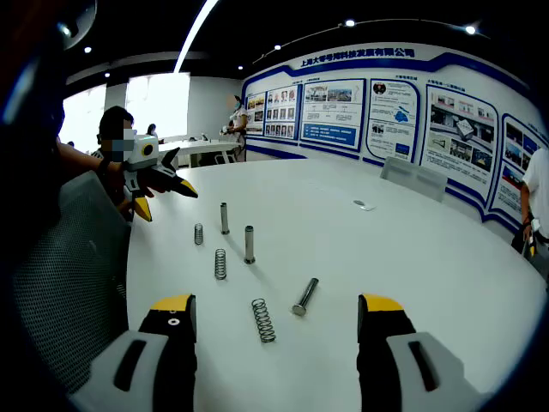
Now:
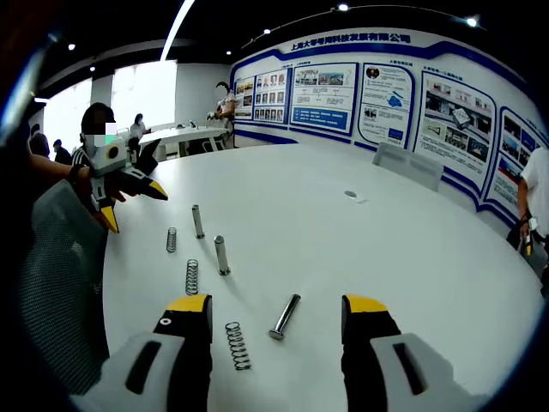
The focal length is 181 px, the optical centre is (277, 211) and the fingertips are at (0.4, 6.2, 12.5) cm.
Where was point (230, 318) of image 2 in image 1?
[255, 296]
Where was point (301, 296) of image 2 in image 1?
[319, 281]
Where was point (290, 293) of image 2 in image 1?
[309, 278]
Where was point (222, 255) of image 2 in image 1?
[250, 243]
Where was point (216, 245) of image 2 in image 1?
[246, 234]
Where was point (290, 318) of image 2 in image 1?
[311, 296]
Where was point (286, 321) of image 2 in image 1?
[308, 297]
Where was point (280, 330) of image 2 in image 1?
[303, 305]
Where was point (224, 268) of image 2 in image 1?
[249, 257]
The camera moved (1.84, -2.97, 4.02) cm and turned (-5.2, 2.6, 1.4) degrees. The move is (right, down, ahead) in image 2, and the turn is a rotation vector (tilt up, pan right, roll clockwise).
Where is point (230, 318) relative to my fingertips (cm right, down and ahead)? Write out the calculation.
Match in image 1: (255, 296)
Lens distortion: too large to triangulate
Depth by eye ≈ 16.9 cm
Right of the camera ≈ -5.2 cm
Down from the camera ≈ 11.6 cm
From the fingertips = (right, down, depth) − fingertips = (-5.2, 11.6, 16.9) − (0.4, 6.2, 12.5) = (-5.6, 5.4, 4.4) cm
Is that point where the fingertips would close? no
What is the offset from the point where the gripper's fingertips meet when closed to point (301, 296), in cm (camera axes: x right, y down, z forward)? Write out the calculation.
Match in image 1: (319, 281)
Lens distortion: small
Corrected for the turn = (319, 281) rotated by (5.2, -2.6, -1.4) degrees = (311, 261)
Disparity in y = 261 − 296 = -35 px
Pixels from centre = 261 − 211 = 50 px
Depth = (focal length × move down − pixels from centre × move ahead) ÷ disparity = (181 × (-2.97) − 50 × 4.02) ÷ (-35) = (-537.57 − 201) ÷ (-35) = -738.57 ÷ (-35) = 21.1 cm
Right of the camera ≈ 3.0 cm
Down from the camera ≈ 10.8 cm
From the fingertips = (right, down, depth) − fingertips = (3.0, 10.8, 21.1) − (0.4, 6.2, 12.5) = (2.6, 4.6, 8.6) cm
Is that point where the fingertips would close? no
